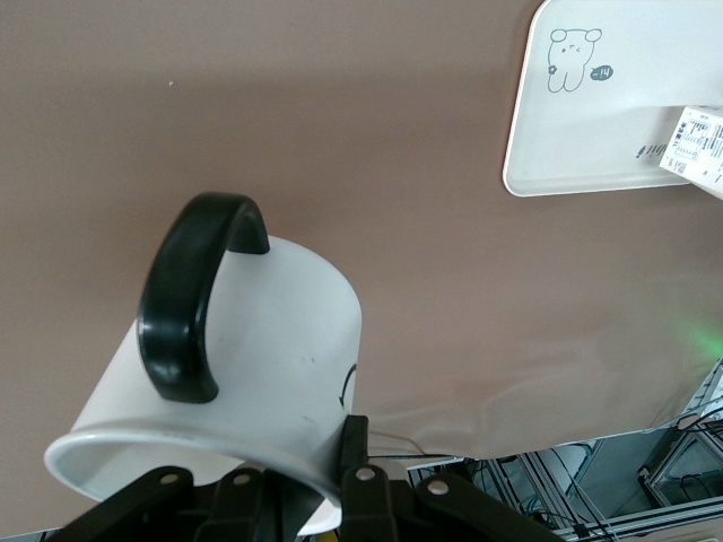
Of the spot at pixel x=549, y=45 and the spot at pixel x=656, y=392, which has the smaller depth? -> spot at pixel x=549, y=45
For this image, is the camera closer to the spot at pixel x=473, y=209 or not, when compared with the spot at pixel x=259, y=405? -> No
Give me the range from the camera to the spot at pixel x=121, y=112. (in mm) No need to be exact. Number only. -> 406
